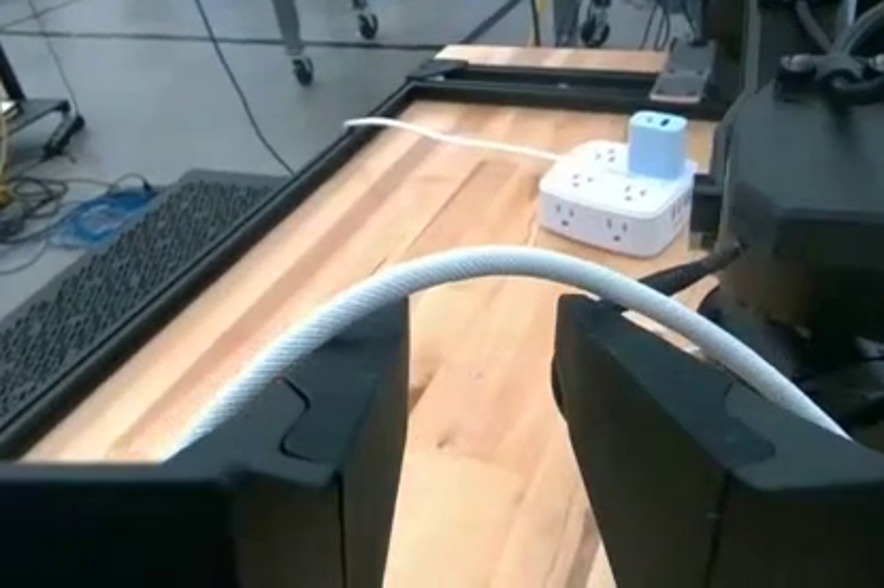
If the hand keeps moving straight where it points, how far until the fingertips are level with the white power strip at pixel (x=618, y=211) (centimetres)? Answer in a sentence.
The forward offset of the white power strip at pixel (x=618, y=211) from the gripper's fingertips along the tool axis is 40.7 centimetres.
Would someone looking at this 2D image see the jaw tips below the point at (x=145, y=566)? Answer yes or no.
No.
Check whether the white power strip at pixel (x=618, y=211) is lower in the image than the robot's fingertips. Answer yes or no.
No.
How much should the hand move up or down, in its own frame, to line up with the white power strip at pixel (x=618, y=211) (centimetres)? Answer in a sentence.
The up/down offset of the white power strip at pixel (x=618, y=211) from the tool axis, in the gripper frame, is 12.7 centimetres down.
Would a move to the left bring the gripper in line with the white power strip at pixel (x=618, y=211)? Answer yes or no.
No
